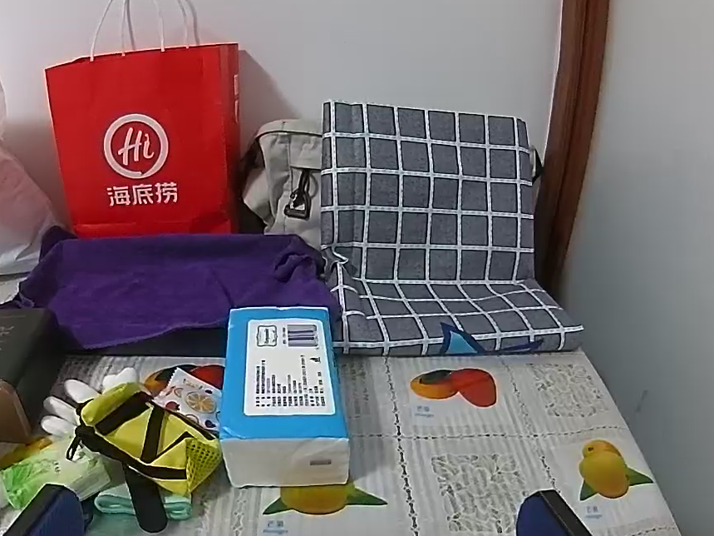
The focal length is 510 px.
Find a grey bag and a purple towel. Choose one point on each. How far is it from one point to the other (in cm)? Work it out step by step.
Grey bag: pixel (283, 181), depth ≈ 63.3 cm
Purple towel: pixel (112, 290), depth ≈ 59.2 cm
Difference across the image ≈ 25.0 cm
Depth difference = 63.3 − 59.2 = 4.1 cm
Straight-line distance = √(difference across the image² + depth difference²) = √(25.0² + 4.1²) = 25.3 cm
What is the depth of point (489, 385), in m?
0.464
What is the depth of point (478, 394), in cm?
45.5
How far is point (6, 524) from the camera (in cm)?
32.6
